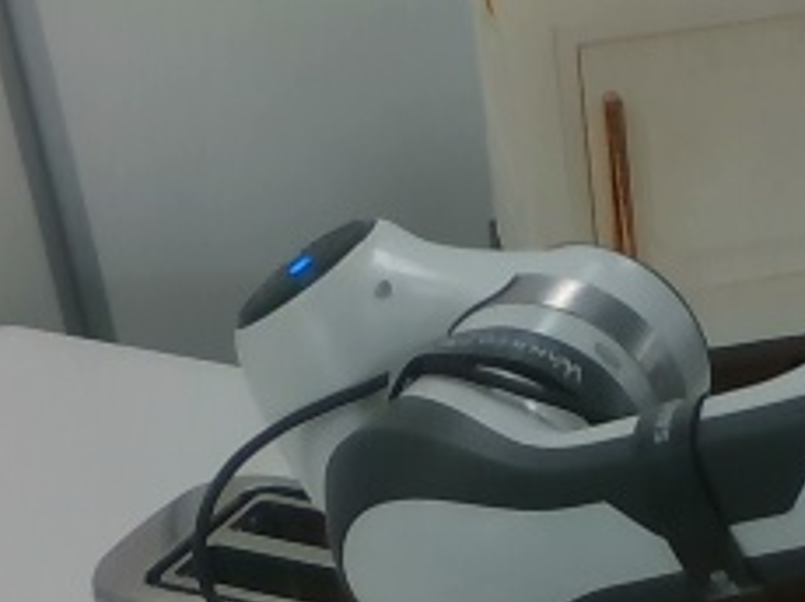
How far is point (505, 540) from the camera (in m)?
0.70
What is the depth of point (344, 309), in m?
0.79
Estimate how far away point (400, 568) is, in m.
0.71
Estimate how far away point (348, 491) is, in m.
0.72
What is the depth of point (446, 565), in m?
0.70
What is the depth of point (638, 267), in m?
0.79
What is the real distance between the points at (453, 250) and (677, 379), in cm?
10.0
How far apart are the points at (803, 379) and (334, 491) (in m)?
0.17
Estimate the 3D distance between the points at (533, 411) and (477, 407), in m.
0.02
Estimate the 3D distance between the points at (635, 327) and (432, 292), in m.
0.08
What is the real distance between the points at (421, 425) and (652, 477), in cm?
8.9
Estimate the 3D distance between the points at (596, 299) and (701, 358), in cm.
5.2
